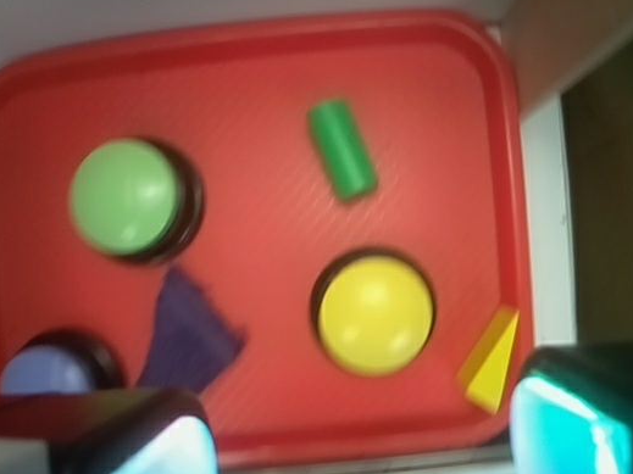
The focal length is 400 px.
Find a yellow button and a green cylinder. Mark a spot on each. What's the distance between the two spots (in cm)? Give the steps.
Yellow button: pixel (373, 312), depth ≈ 25.1 cm
Green cylinder: pixel (342, 149), depth ≈ 25.2 cm
Gap across the image ≈ 10.4 cm
Depth gap = 25.2 − 25.1 = 0.1 cm
Total distance = √(gap across the image² + depth gap²) = √(10.4² + 0.1²) = 10.4 cm
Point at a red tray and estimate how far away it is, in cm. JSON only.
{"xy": [457, 117], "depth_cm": 28.2}
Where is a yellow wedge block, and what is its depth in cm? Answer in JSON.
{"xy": [493, 360], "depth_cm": 26.5}
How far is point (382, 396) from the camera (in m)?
0.287
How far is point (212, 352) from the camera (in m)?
0.271
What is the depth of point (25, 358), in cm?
25.4
